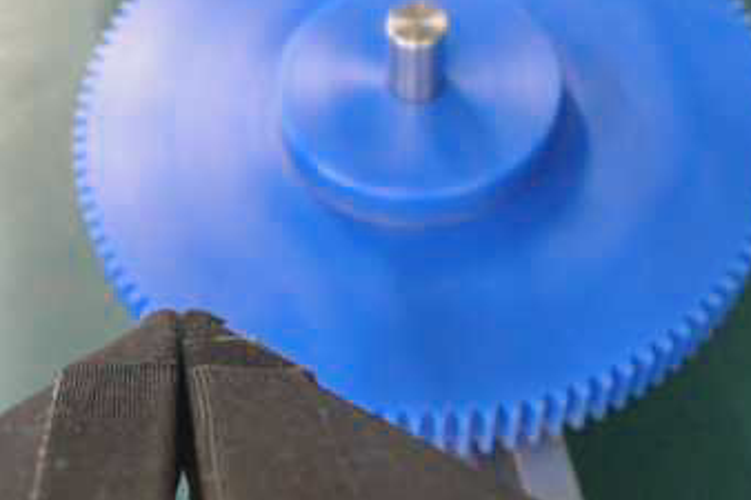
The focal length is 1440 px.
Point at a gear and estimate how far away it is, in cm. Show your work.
Location: (494, 258)
Edge pixels: (129, 1), (750, 270)
Size in pixels = √((750 - 129)² + (270 - 1)²) = 677 px
True size ≈ 14.7 cm
Depth = focal length × true size / size in pixels = 1440 × 14.7 / 677 = 31.3 cm
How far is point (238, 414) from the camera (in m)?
0.118
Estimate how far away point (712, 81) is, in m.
0.302
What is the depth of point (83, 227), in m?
0.368
